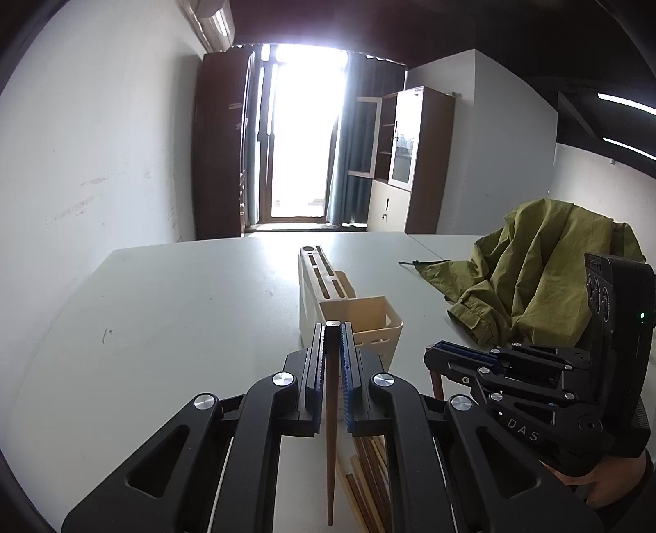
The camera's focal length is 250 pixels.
1. quick check: the surface at (445,130) or the surface at (214,296) closer to cam?
Pretty sure it's the surface at (214,296).
2. quick check: the surface at (197,243) or the surface at (382,474) closer to cam?
Pretty sure it's the surface at (382,474).
3. quick check: the surface at (322,193) or the surface at (185,174) closer to cam?
Pretty sure it's the surface at (185,174).
4. Distance of the surface at (197,243) relative to the surface at (214,296)?
1.1 feet
5. Is the surface at (240,110) out past 4.1 feet from the camera? (yes/no)
yes
